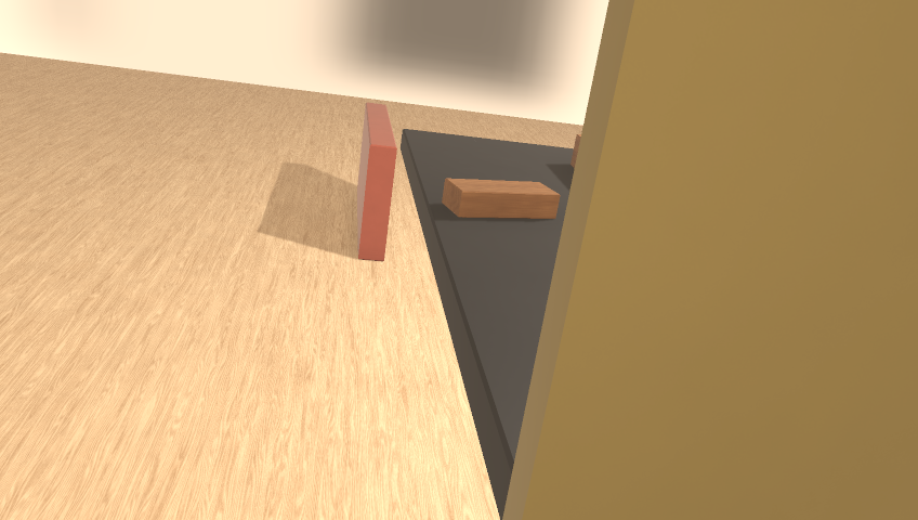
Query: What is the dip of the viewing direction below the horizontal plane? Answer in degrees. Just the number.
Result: 20
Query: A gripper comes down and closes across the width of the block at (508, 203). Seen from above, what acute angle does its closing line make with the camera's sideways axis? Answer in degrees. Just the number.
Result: 65
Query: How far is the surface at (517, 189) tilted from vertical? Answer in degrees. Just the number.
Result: 88
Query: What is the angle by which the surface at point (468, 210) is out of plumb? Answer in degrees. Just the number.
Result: 1
